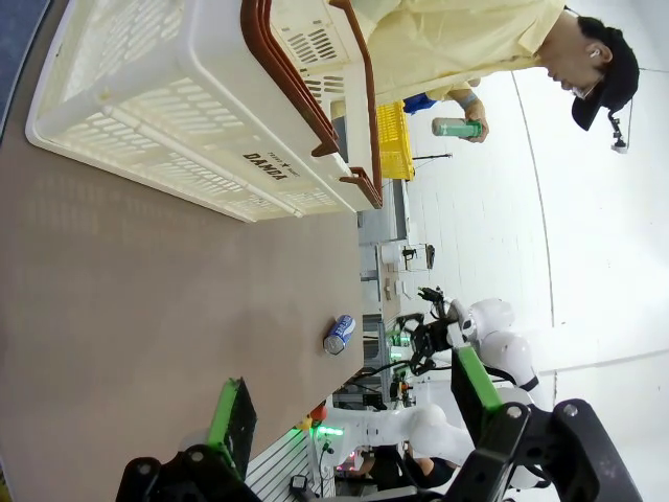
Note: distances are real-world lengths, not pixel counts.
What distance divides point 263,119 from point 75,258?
0.195 m

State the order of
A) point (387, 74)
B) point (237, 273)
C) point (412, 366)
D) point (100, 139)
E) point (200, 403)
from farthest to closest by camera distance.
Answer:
1. point (412, 366)
2. point (387, 74)
3. point (237, 273)
4. point (200, 403)
5. point (100, 139)

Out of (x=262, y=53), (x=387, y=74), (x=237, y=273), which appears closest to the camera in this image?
(x=262, y=53)

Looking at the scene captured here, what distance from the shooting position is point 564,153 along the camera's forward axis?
4146 mm

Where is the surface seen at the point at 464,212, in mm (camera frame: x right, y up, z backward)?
(1645, 564, -4621)

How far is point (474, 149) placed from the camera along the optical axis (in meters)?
4.586

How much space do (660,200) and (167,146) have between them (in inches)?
220.81

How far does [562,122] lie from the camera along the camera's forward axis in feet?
13.560

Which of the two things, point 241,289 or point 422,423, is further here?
point 422,423

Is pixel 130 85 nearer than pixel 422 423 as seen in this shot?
Yes

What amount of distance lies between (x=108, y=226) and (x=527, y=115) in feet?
16.999

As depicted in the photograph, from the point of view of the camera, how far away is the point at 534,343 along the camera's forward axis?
4248mm

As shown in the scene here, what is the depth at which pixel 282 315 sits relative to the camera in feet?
2.201

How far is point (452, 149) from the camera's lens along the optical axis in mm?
4685

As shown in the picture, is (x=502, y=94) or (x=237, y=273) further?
(x=502, y=94)

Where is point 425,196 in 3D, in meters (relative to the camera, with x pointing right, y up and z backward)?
(1.175, 0.791, -4.782)

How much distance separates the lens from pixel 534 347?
13.913 ft

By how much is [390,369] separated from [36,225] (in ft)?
9.000

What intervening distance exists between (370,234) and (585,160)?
3013 millimetres

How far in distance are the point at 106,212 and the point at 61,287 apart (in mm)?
86

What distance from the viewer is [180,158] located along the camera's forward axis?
0.295m

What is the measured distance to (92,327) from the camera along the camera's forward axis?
0.275m

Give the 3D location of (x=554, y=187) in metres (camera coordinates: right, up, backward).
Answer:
(2.782, 0.881, -4.211)
